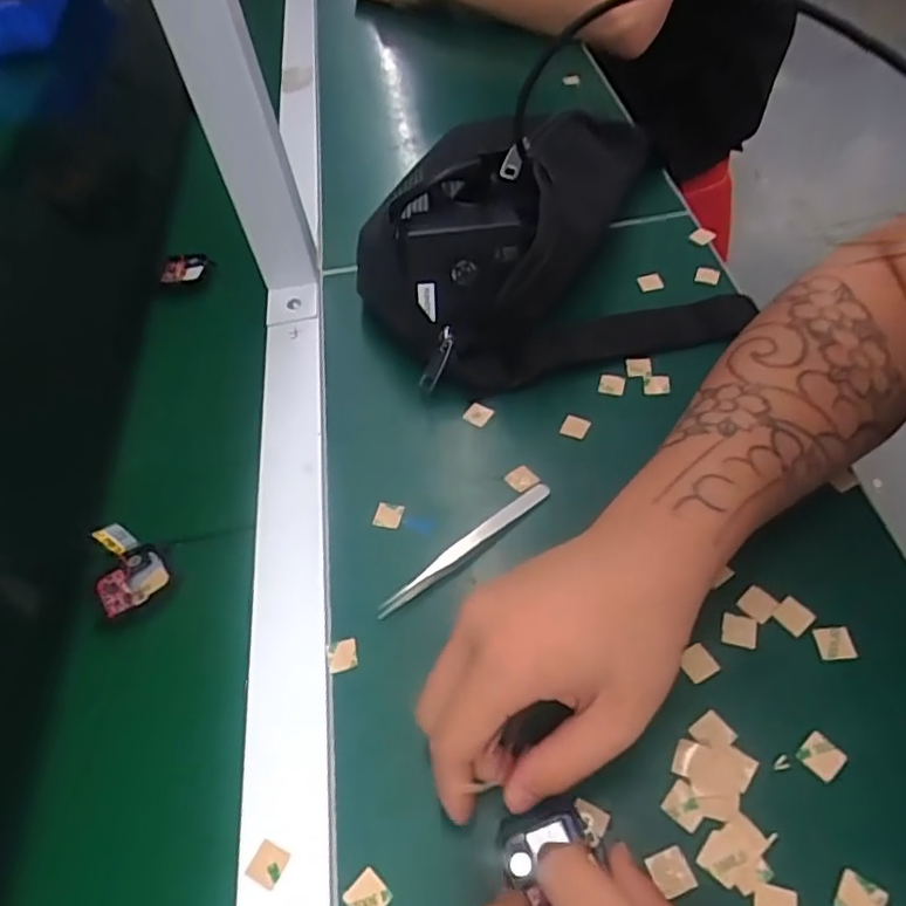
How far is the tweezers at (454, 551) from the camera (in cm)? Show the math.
Edge pixels: (378, 614), (547, 485)
True span across the view ≈ 11.6 cm
Apparent span = sqrt((547 - 378)^2 + (614 - 485)^2) = 213 px
Focal length ≈ 690 px
Depth = focal length * true span / apparent span = 690 * 11.6 / 213 = 37.6 cm
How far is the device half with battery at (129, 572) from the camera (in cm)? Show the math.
Edge pixels: (106, 526), (142, 605)
True span across the view ≈ 5.0 cm
Apparent span = sqrt((142 - 106)^2 + (605 - 526)^2) = 87 px
Depth = focal length * true span / apparent span = 690 * 5.0 / 87 = 39.7 cm
